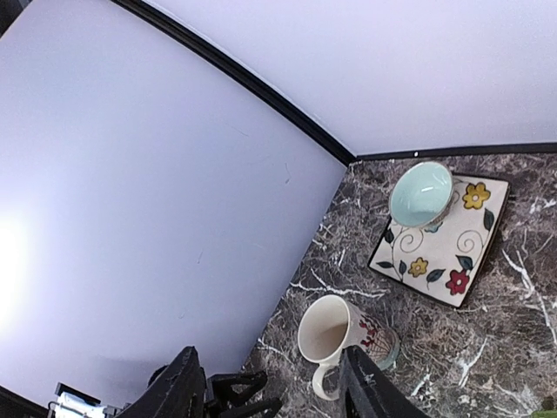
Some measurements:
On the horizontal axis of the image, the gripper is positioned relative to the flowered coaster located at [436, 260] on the left.
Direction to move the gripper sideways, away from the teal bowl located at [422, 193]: left.
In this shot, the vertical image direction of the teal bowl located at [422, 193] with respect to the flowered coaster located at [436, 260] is up.
